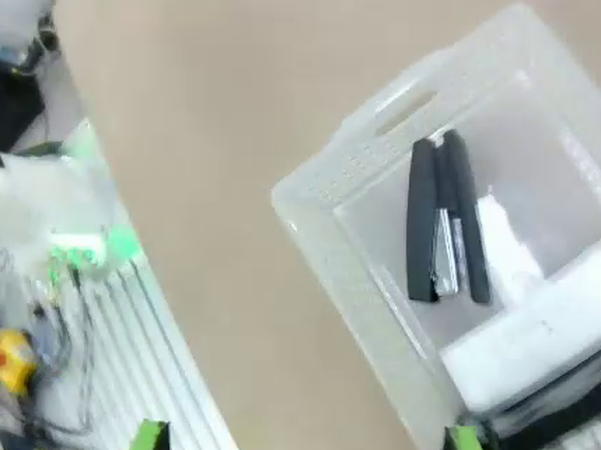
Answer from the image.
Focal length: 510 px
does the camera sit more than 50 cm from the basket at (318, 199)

no

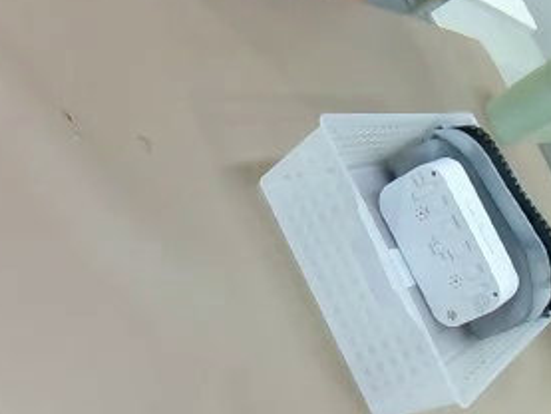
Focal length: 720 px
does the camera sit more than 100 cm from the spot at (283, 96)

no

